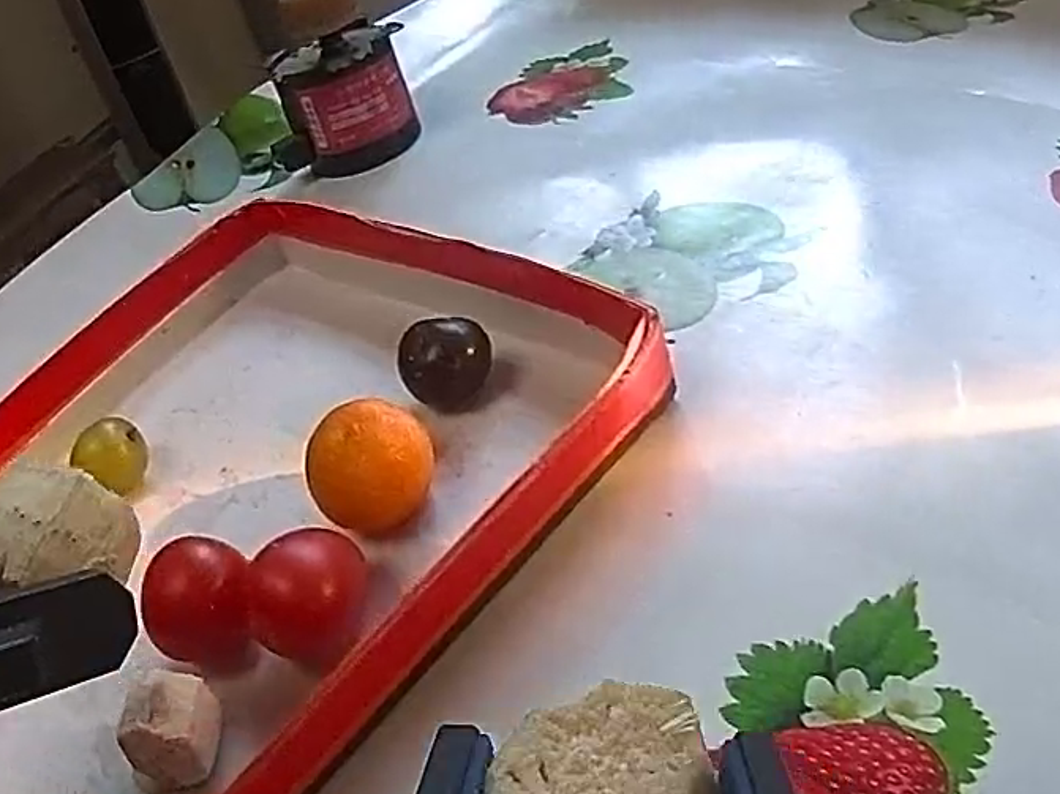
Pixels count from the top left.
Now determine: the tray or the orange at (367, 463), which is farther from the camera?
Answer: tray
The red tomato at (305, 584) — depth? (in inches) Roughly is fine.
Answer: 9
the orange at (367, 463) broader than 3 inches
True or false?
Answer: false
